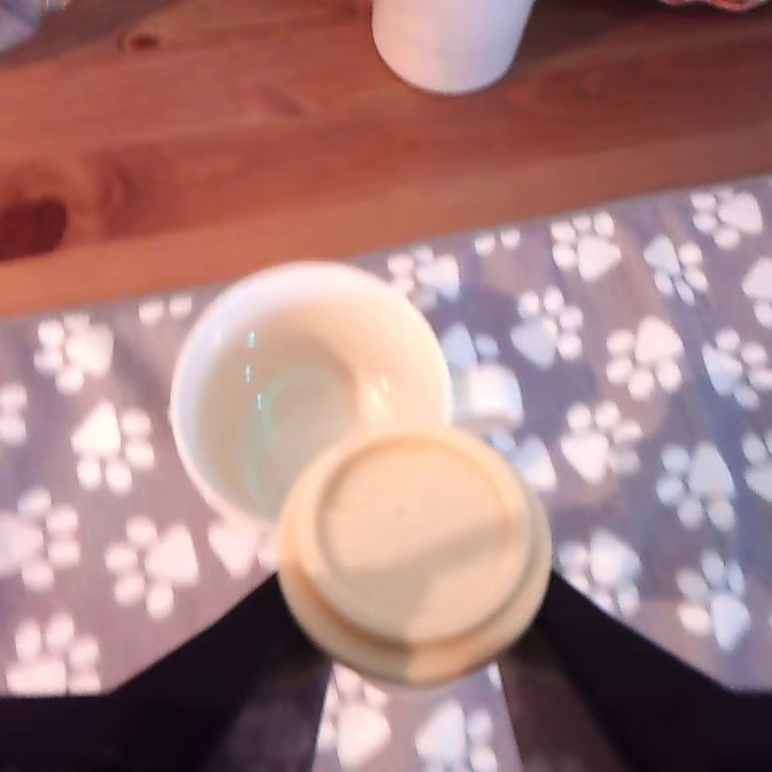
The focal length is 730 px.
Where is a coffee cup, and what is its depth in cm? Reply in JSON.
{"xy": [307, 388], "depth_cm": 28.5}
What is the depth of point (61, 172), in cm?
31.2
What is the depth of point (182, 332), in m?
0.29
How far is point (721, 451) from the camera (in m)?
0.29
